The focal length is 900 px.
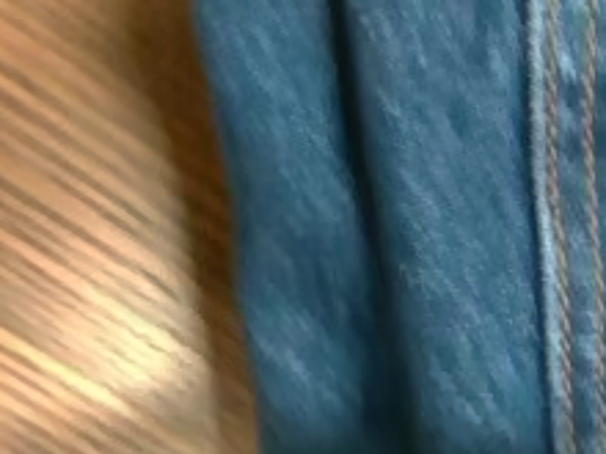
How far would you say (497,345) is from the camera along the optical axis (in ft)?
0.411

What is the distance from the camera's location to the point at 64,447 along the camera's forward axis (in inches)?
6.47

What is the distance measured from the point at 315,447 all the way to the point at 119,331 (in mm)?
49

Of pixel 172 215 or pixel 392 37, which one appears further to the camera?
pixel 172 215

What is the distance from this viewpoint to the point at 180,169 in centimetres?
17.1

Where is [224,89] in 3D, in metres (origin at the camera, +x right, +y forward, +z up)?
(-0.011, 0.128, 0.019)

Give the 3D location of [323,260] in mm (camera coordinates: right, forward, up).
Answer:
(3, 131, -5)

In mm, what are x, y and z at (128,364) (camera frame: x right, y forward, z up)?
(-31, 167, -25)

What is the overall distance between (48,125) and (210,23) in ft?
0.172

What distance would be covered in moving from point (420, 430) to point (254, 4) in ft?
0.211

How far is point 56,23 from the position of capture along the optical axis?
16.8 centimetres

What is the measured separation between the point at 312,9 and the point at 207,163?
56mm

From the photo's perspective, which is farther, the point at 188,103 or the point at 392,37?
the point at 188,103

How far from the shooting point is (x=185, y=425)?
169 mm

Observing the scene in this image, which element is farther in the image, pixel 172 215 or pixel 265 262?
pixel 172 215

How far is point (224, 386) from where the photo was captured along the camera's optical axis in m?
0.171

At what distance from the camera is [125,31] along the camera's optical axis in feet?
0.559

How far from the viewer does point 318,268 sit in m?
0.131

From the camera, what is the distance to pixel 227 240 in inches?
6.82

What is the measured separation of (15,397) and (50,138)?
46mm

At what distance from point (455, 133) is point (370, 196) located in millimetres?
15
